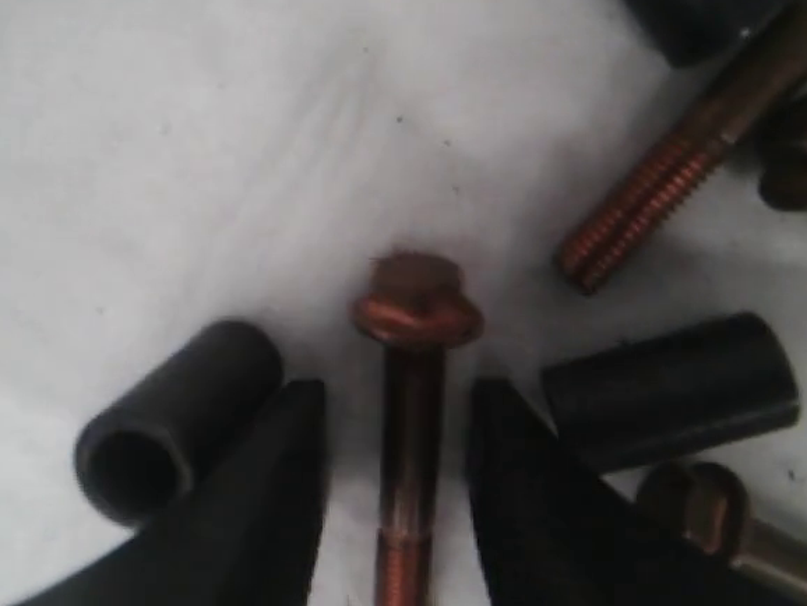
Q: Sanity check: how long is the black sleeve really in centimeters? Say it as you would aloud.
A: Three centimetres
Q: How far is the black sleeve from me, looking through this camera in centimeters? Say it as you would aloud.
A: Nine centimetres
